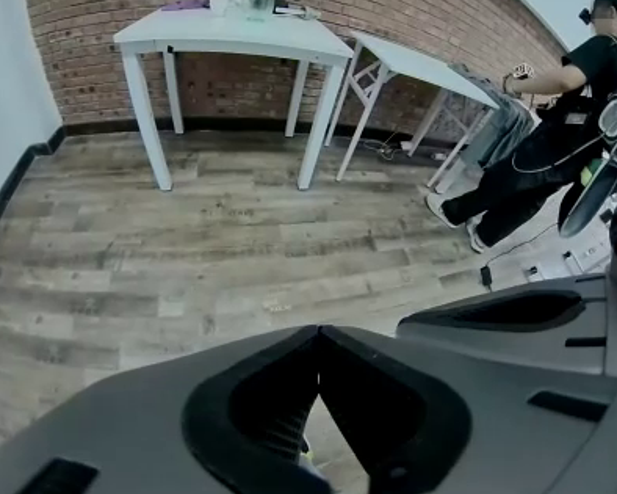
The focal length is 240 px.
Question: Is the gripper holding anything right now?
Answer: No object can be seen held in the gripper.

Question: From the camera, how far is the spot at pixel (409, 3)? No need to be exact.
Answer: Approx. 848 millimeters.

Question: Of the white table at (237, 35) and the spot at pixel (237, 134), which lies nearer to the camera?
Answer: The white table at (237, 35).

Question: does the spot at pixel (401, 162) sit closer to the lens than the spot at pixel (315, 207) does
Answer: No.

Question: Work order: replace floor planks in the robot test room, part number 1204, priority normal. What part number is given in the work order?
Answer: Part number 1204

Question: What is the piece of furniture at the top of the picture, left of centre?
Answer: It is a white table with four legs.

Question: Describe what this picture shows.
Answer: A grey and black gripper is in the foreground above a wood-look floor, with white tables against a brick wall and a person in dark clothes standing on the right.

